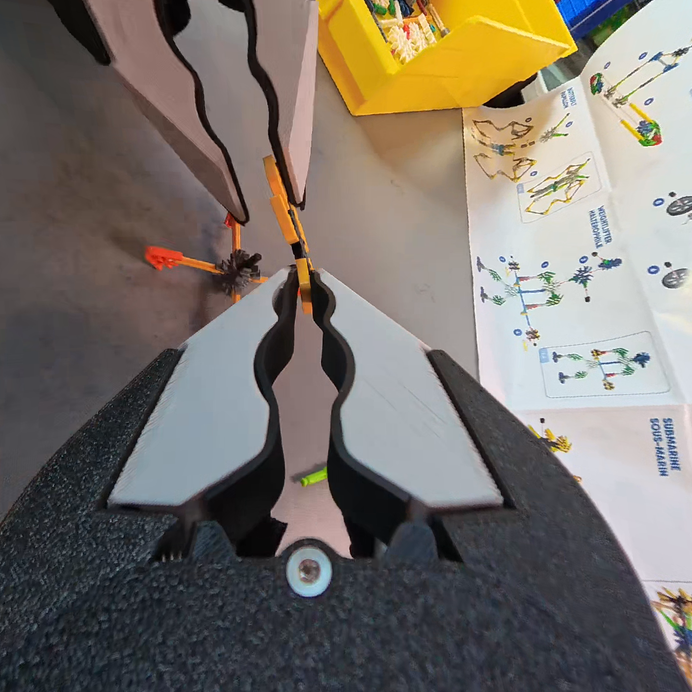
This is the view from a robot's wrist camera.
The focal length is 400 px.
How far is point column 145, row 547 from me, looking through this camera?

2.3 in

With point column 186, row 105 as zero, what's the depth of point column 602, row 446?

7.7 in

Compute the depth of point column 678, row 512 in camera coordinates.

11.8 in

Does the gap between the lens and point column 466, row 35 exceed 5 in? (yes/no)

yes

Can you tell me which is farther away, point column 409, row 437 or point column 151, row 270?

point column 151, row 270

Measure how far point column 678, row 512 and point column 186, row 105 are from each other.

14.7 in

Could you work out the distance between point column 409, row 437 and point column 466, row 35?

10.6 in

